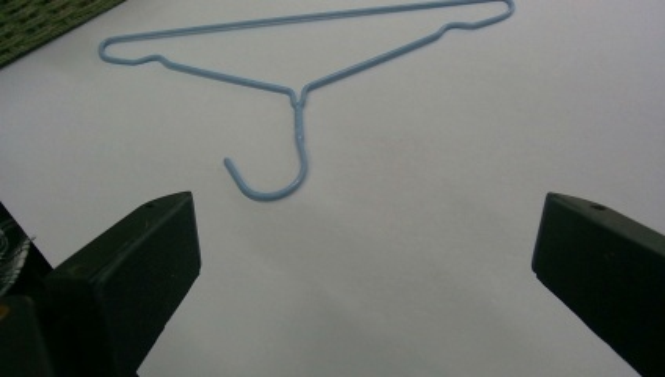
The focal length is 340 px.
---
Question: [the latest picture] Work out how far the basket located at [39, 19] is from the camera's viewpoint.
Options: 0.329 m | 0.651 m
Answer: 0.329 m

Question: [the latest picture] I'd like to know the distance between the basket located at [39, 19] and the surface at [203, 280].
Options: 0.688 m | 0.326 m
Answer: 0.326 m

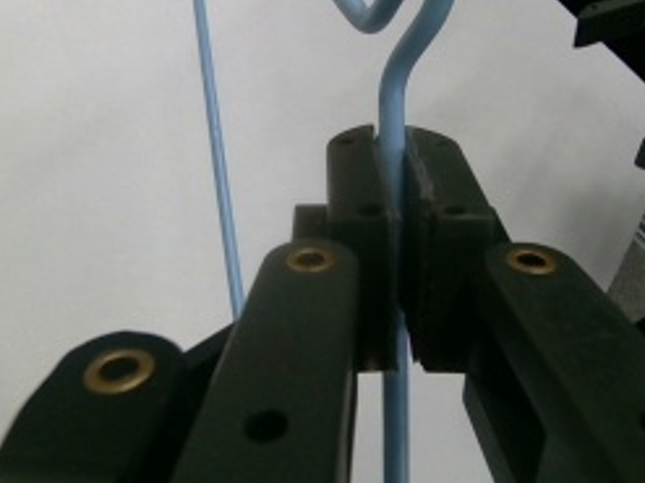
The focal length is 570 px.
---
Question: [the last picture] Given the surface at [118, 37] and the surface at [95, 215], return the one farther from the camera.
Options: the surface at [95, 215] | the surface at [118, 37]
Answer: the surface at [118, 37]

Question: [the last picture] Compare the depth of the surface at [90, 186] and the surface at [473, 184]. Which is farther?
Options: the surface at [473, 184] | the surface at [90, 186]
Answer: the surface at [90, 186]

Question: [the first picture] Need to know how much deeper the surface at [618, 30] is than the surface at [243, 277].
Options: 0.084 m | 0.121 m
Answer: 0.084 m

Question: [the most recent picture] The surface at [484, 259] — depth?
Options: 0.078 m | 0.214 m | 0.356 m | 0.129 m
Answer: 0.078 m

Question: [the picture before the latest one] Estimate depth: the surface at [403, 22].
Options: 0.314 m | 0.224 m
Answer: 0.314 m

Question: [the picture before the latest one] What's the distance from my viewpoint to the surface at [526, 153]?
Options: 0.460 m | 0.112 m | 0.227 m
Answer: 0.227 m

